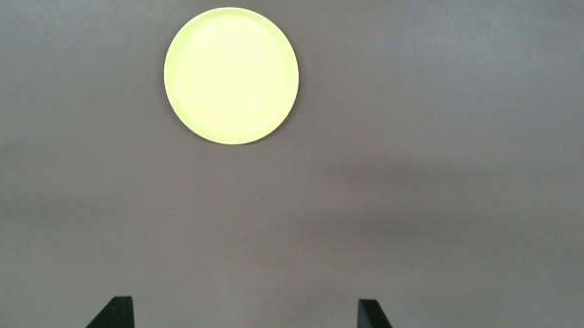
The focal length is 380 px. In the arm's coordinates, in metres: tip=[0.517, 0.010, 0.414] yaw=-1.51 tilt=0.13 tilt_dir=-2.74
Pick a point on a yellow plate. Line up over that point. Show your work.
Yellow plate: pixel (231, 68)
Going straight down, the gripper lands at: (251, 143)
Error right in the picture ≈ -0.026 m
Error up in the picture ≈ 0.110 m
Picture right, in the arm's axes = (cos(yaw), sin(yaw)) = (cos(-1.51), sin(-1.51)) = (0.061, -0.998)
Picture up, in the arm's axes = (-sin(yaw), cos(yaw)) = (0.998, 0.061)
Move = error right * picture right + error up * picture up = -0.026 * (0.061, -0.998) + 0.110 * (0.998, 0.061) = (0.108, 0.033) m
Target = tip + move = (0.517, 0.010) + (0.108, 0.033) = (0.625, 0.043) m
Distance to move = sqrt(0.108^2 + 0.033^2) = 0.113 m
Lined up already (within 0.02 m)? 0.113 >= 0.02, so no
